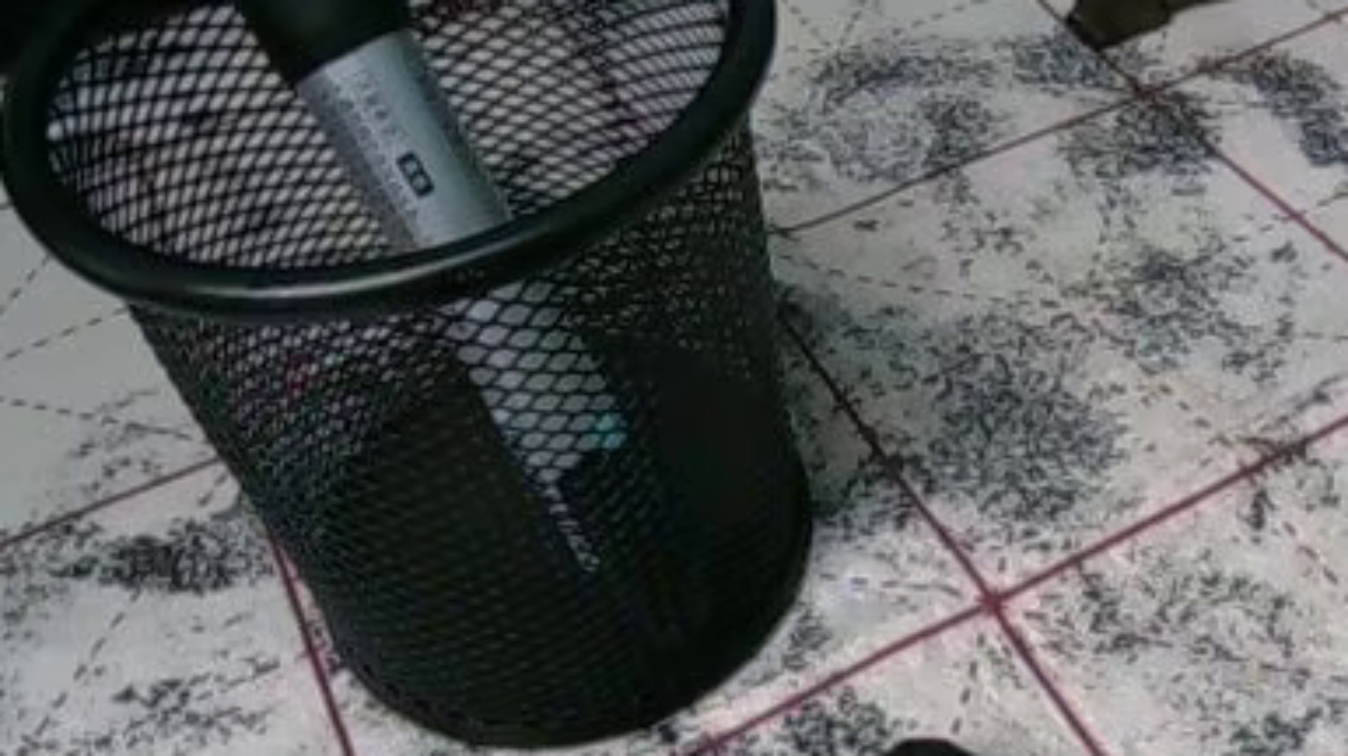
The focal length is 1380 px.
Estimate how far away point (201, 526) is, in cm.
24.5
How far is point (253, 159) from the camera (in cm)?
19.6
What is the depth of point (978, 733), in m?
0.214
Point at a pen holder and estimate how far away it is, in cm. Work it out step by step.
Pixel: (512, 439)
Opposite edges: (139, 324), (768, 280)
Size in pixels = √((768 - 139)² + (324 - 280)²) = 631 px
True size ≈ 7.6 cm
Distance = focal length × true size / size in pixels = 1380 × 7.6 / 631 = 16.6 cm
